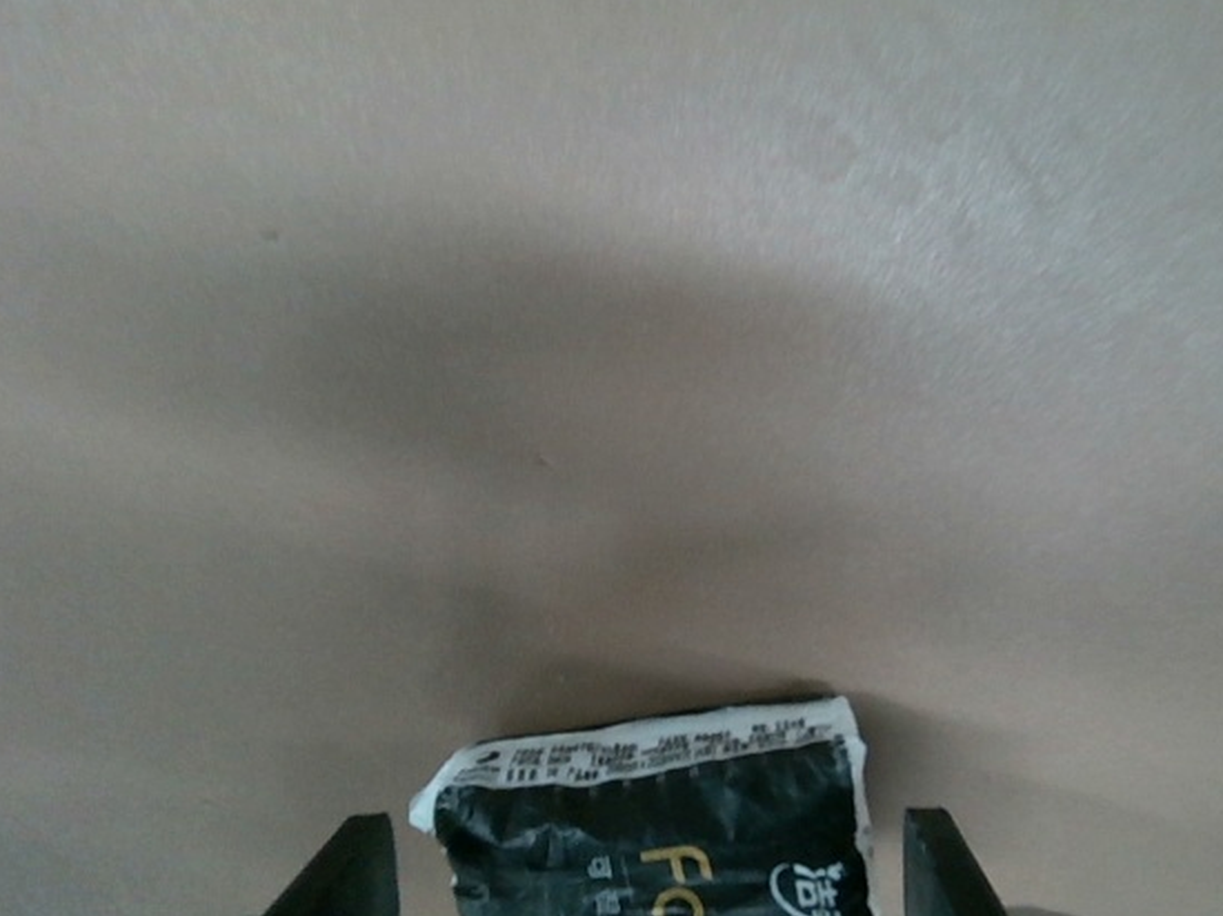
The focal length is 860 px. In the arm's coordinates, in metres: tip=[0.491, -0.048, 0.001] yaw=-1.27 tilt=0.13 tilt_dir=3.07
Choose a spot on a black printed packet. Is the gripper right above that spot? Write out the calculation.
Black printed packet: at (661, 890)
Going straight down, the gripper lands at: (651, 828)
Error right in the picture ≈ 0.004 m
Error up in the picture ≈ 0.003 m
Picture right, in the arm's axes = (cos(yaw), sin(yaw)) = (cos(-1.27), sin(-1.27)) = (0.296, -0.955)
Picture up, in the arm's axes = (-sin(yaw), cos(yaw)) = (0.955, 0.296)
Move = error right × picture right + error up × picture up = 0.004 × (0.296, -0.955) + 0.003 × (0.955, 0.296) = (0.004, -0.003) m
Target = tip + move = (0.491, -0.048) + (0.004, -0.003) = (0.495, -0.051) m
Length of the move = √(0.004² + (-0.003)²) = 0.005 m
Lined up (within 0.02 m)? 0.005 < 0.02, so yes
